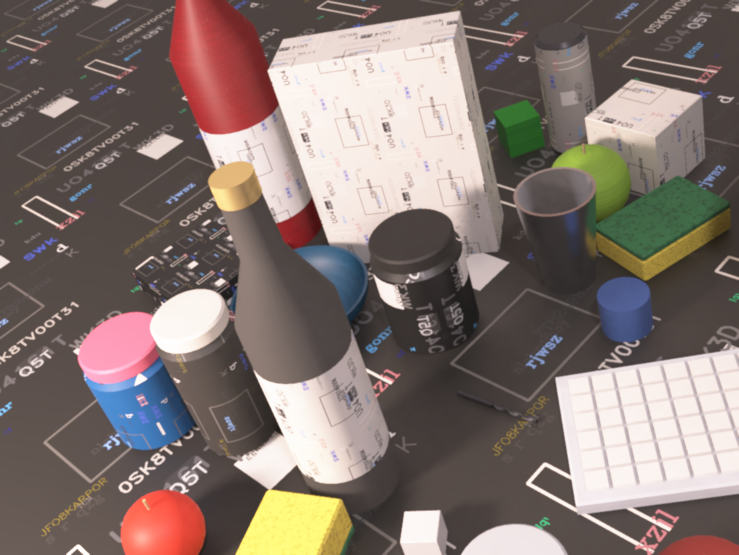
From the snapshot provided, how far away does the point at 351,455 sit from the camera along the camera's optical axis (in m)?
0.739

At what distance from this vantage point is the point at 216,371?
2.600ft

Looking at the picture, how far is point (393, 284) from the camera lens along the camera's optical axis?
2.766ft

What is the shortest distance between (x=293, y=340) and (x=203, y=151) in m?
0.679

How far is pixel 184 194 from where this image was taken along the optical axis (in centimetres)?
121.9

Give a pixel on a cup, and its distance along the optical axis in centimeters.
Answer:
[561, 233], 85.3 centimeters

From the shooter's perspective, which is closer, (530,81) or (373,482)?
(373,482)

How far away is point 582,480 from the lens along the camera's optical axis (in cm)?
73.2

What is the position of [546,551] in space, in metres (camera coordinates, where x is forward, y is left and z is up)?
(0.570, -0.102, -0.157)

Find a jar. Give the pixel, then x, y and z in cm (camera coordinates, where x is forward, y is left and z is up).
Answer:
[133,382], at (83.7, 19.8, -8.8)

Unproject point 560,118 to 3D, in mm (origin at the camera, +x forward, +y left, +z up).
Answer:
(1043, -200, 167)

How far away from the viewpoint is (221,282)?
101.2 centimetres

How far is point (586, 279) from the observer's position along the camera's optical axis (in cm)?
90.0

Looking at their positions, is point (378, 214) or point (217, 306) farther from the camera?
point (378, 214)

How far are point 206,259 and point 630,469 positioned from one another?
51.3 cm

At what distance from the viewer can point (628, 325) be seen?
83.2cm

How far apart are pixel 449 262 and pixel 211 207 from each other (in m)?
0.429

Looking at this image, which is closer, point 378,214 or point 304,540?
point 304,540

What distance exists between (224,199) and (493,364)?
13.36 inches
